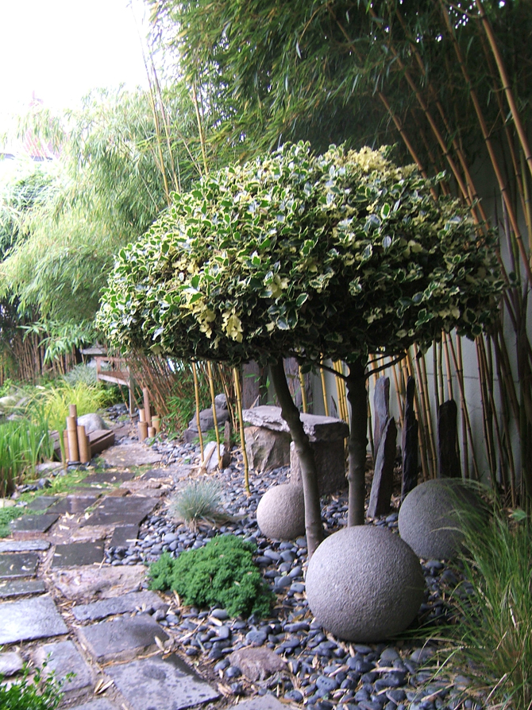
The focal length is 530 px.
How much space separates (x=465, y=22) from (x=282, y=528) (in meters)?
2.19

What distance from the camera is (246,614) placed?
1896 mm

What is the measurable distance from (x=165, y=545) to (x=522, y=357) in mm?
1842

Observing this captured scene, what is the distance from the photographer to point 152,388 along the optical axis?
5.43 metres

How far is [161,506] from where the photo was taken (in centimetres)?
322

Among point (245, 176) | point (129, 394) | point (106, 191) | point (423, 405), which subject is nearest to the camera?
point (245, 176)

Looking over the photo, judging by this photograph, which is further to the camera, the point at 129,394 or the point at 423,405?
the point at 129,394

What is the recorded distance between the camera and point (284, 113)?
7.39ft

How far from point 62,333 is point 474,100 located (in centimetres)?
631

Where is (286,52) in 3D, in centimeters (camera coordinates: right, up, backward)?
(8, 115, -203)

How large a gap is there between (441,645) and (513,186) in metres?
1.81

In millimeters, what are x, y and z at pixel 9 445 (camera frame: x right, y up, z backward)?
(-1818, -643, -3783)

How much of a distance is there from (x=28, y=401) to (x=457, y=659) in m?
5.42

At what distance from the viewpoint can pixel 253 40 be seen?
82.1 inches

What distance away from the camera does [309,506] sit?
7.30 feet

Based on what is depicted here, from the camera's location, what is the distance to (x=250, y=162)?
197cm

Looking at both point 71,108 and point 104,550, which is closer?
point 104,550

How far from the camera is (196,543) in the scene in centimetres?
257

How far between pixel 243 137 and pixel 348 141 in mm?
713

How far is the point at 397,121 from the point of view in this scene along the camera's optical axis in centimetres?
212

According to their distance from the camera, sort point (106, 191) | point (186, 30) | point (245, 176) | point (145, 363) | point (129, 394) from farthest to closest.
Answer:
point (129, 394) → point (145, 363) → point (106, 191) → point (186, 30) → point (245, 176)

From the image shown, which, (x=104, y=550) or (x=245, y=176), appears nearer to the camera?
(x=245, y=176)

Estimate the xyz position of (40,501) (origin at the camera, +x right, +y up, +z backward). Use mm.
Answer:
(-1415, -918, -3350)
